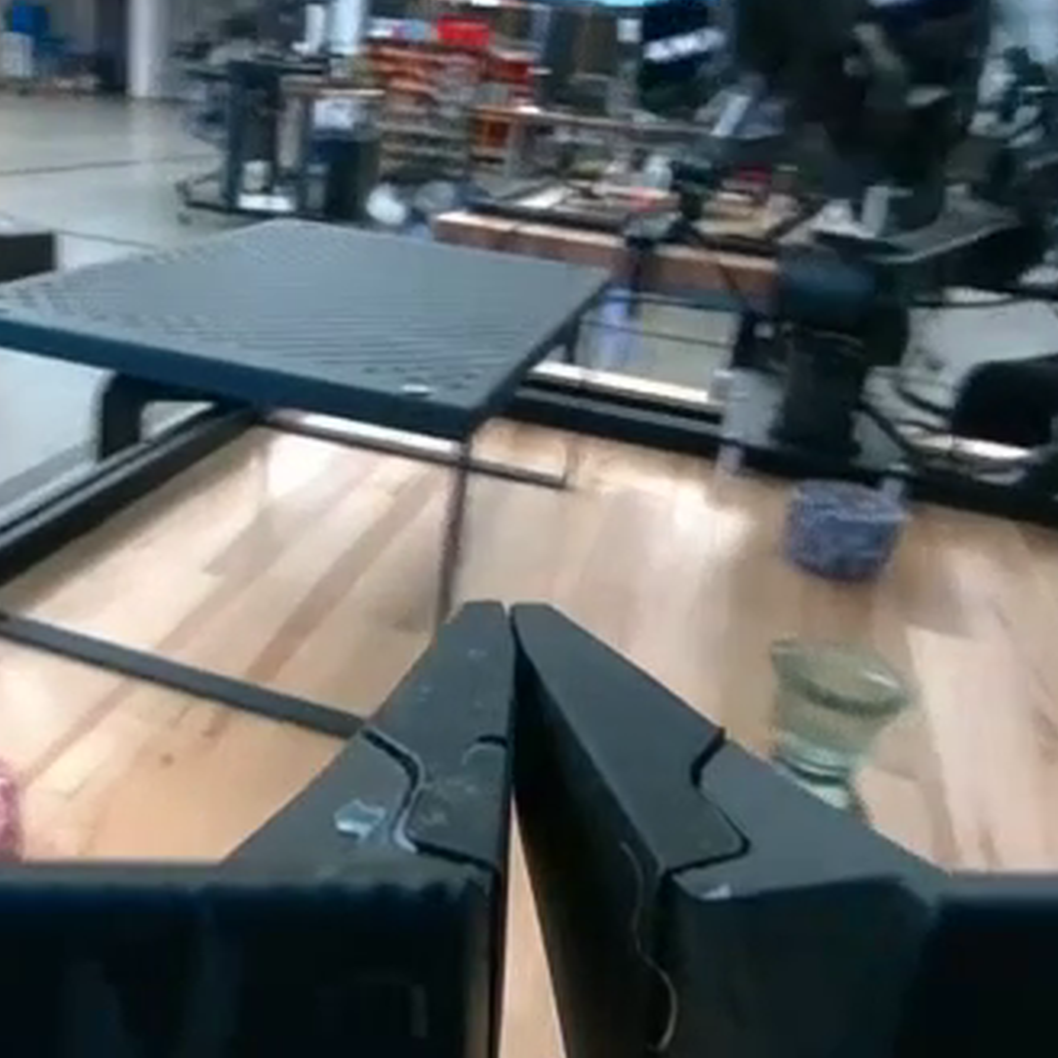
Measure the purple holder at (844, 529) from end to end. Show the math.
Real size: about 5.9 cm
Edges: (790, 513), (894, 548)
Size in the image = sqrt((894 - 790)^2 + (548 - 513)^2) = 110 px
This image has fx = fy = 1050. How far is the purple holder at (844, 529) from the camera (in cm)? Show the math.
Depth = focal length * real size / size in the image = 1050 * 5.9 / 110 = 56.3 cm
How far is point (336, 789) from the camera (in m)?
0.068
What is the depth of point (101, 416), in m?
0.677
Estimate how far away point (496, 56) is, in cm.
353.1
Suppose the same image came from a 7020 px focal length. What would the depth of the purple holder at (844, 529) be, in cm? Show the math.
Depth = focal length * real size / size in the image = 7020 * 5.9 / 110 = 376.5 cm
